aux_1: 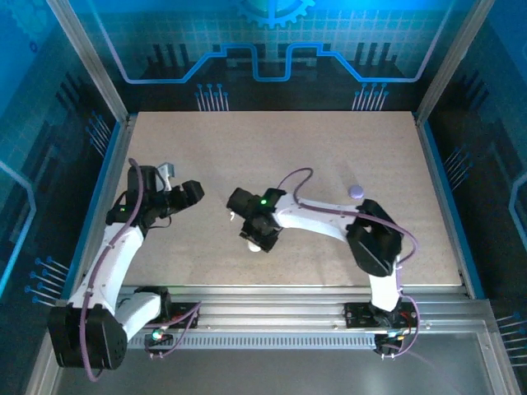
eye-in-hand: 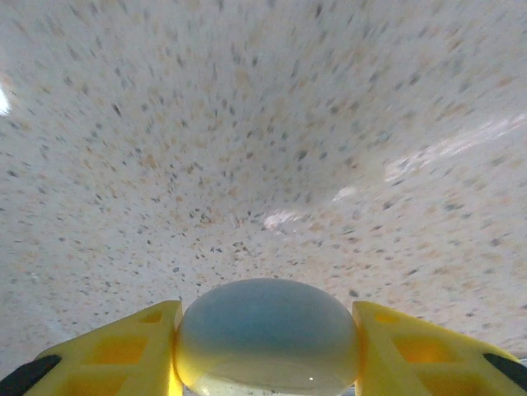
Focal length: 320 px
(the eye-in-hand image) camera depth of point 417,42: 3.9 in
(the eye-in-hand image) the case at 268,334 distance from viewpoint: 2.9 in
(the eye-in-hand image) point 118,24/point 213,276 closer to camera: Point 118,24
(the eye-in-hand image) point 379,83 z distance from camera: 4.2 in
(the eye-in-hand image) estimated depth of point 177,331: 3.1 in
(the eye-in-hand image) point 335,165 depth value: 4.9 in
